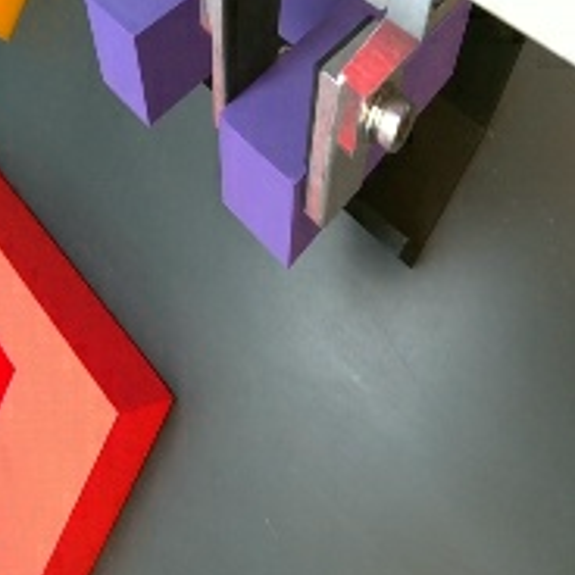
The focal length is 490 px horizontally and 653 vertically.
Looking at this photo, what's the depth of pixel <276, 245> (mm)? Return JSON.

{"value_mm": 162}

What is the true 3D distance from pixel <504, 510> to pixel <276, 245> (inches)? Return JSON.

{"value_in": 5.5}

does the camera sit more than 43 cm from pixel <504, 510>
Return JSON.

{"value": false}

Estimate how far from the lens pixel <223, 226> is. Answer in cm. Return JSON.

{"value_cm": 27.2}

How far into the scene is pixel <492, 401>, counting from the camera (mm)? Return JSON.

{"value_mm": 224}

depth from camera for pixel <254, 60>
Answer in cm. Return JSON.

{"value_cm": 15.7}

